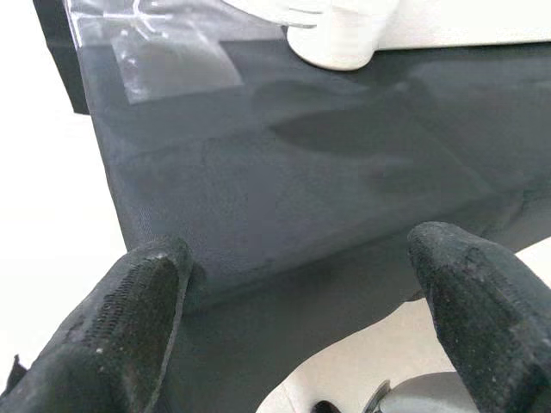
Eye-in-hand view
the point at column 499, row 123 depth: 209 millimetres
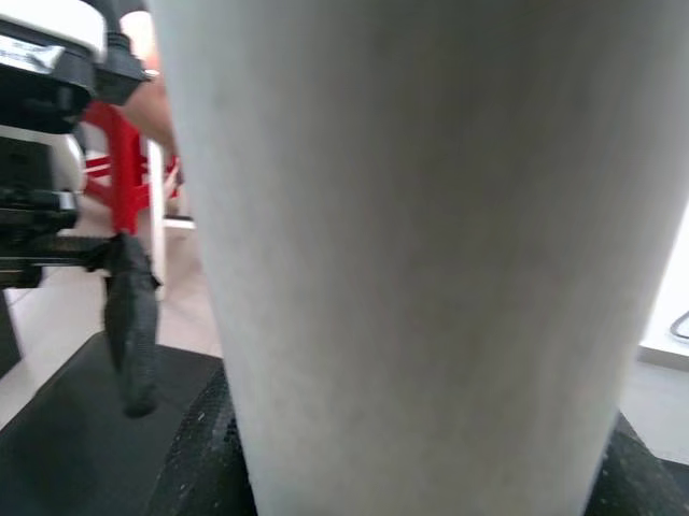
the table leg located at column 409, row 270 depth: 45 millimetres
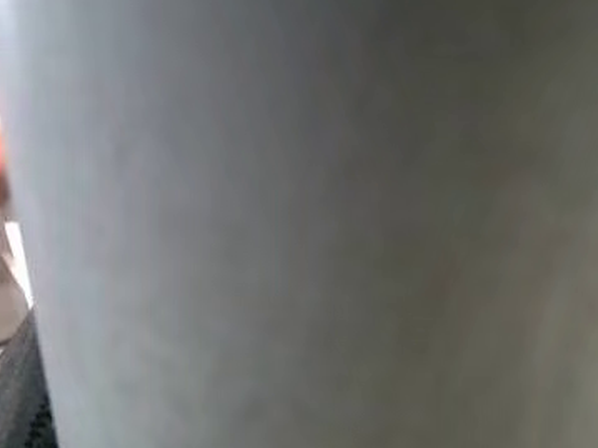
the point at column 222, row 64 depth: 45 millimetres
